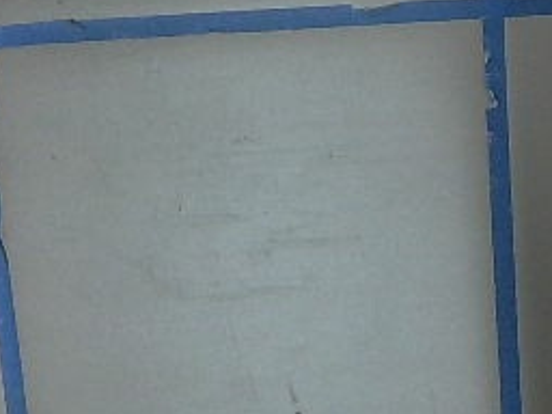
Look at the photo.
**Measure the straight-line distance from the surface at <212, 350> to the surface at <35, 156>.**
Around 12.4 centimetres

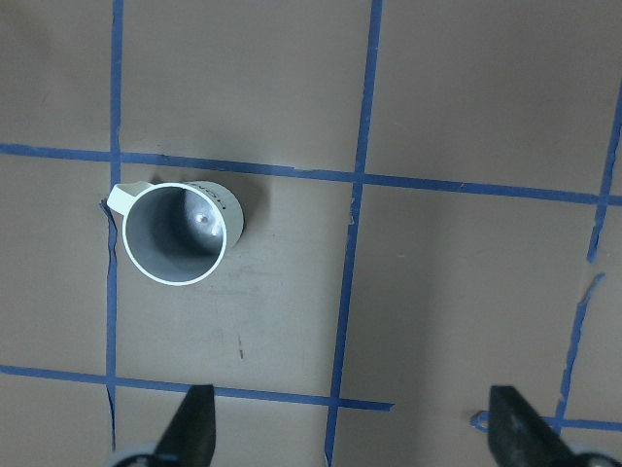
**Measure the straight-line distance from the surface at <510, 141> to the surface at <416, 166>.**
Around 9.2 centimetres

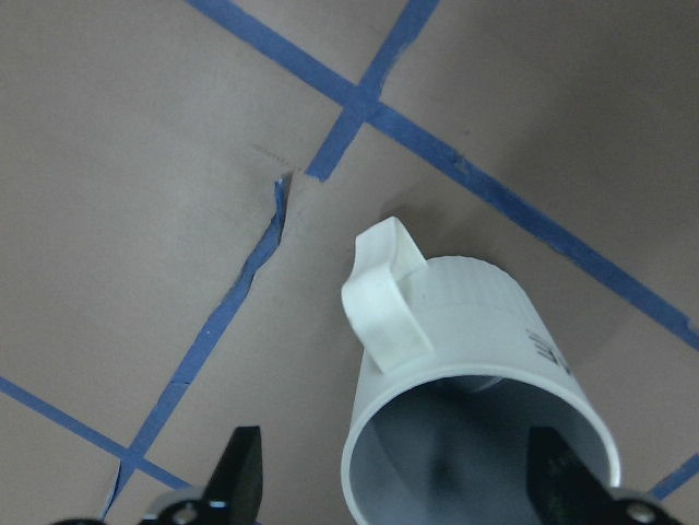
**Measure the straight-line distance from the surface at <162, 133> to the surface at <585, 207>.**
Around 17.9 centimetres

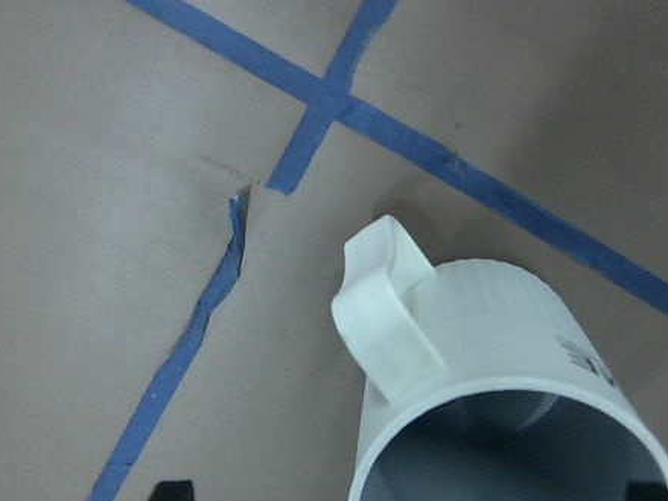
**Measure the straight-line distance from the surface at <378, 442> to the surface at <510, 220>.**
Around 10.0 centimetres

